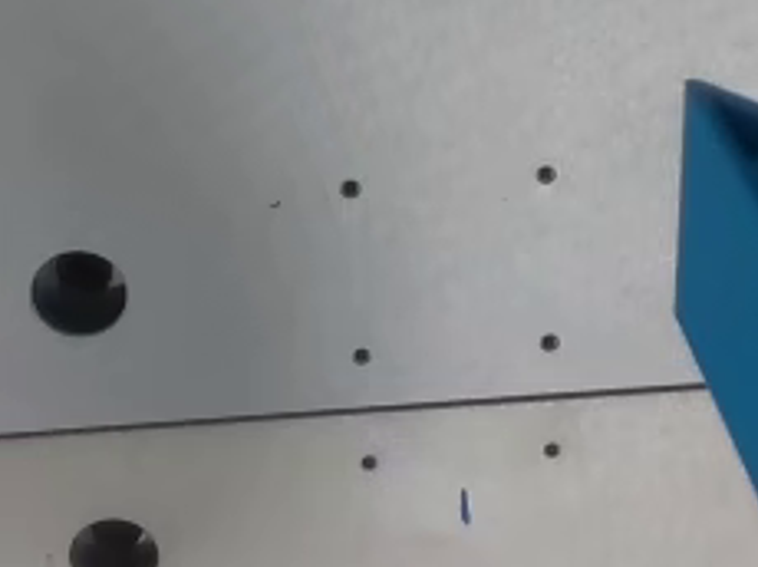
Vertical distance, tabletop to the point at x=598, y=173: 0.00 m
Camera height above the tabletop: 0.33 m
